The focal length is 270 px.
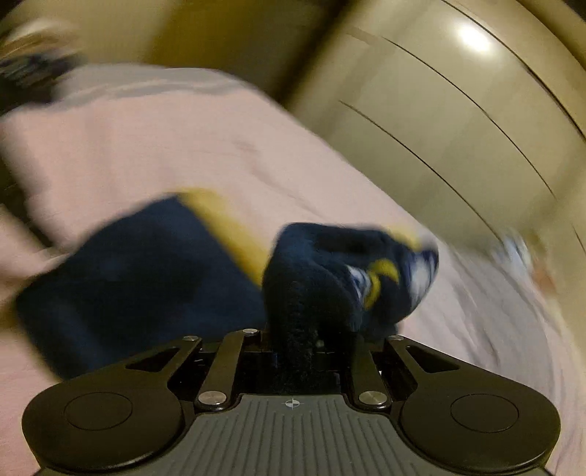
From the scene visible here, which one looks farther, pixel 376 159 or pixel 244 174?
pixel 376 159

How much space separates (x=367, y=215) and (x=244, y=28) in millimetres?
1874

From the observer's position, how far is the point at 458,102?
1369 millimetres

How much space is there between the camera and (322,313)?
0.092 meters

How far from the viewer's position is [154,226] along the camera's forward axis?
226 mm

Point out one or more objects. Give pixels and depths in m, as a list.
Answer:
- pink bedspread [182,146]: 0.494 m

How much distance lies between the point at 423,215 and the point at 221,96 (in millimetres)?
1578

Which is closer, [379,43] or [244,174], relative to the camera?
[244,174]

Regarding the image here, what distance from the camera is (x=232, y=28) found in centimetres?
145.6

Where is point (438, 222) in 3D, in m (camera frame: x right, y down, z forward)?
(1.137, -0.231, 1.757)

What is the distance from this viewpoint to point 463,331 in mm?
544

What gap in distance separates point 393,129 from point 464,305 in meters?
1.454

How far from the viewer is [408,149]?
5.471 feet

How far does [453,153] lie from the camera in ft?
5.035

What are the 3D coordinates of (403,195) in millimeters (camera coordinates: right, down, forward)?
(861, -425, 1803)

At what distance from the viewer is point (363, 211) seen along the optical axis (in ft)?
2.294

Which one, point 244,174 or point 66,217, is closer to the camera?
point 66,217

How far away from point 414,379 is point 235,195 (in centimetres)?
43.0
